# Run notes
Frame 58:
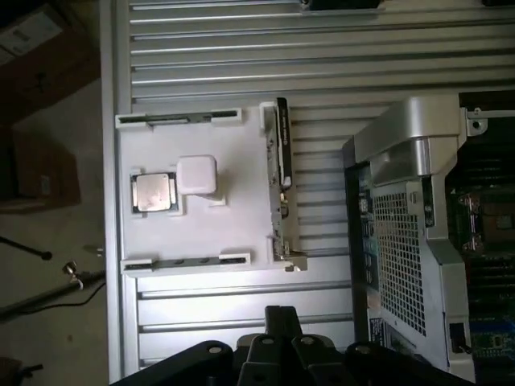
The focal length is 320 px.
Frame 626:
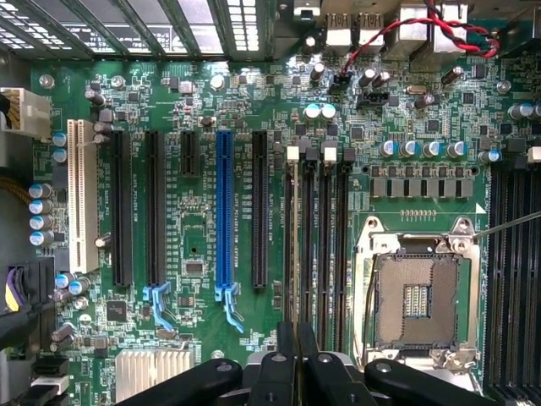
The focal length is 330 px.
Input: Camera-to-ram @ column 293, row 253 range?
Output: 7.9in.
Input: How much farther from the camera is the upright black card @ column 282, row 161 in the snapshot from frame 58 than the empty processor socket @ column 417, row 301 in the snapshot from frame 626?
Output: 4.1in.
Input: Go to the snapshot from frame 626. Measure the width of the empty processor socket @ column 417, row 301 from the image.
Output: 1.9in.
